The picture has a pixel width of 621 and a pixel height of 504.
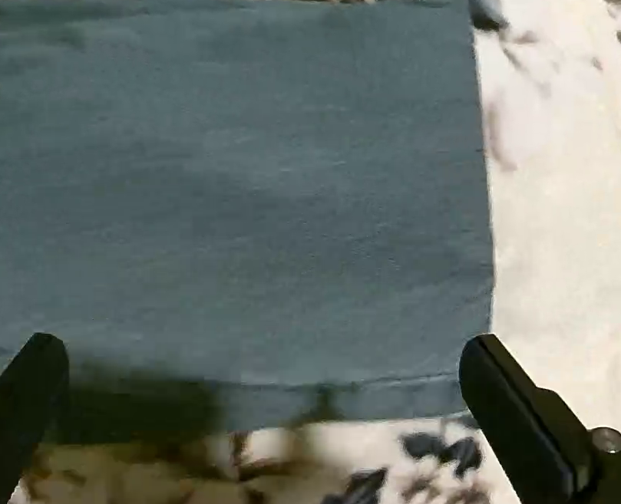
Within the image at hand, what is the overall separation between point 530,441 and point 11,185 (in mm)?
245

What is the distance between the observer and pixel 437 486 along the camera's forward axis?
0.25m

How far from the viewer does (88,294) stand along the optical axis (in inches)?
8.28

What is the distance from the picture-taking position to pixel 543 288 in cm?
24.4

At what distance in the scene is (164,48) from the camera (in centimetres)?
21.5

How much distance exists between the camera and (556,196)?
244 millimetres

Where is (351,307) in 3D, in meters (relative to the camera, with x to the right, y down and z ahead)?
(0.020, 0.027, 0.224)

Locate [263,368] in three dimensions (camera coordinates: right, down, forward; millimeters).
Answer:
(-22, 57, 224)

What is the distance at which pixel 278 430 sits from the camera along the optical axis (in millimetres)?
238

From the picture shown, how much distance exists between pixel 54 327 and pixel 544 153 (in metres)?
0.28

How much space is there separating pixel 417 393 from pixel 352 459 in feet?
0.17

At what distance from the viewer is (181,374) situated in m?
0.22

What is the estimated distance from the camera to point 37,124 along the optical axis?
20.8 centimetres

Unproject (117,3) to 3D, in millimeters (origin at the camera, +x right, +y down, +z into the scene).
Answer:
(-105, -136, 216)

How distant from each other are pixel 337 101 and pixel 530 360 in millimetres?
180

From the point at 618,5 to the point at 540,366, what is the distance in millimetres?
261

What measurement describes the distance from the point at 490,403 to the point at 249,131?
0.17 m

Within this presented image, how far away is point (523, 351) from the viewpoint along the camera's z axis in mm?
244
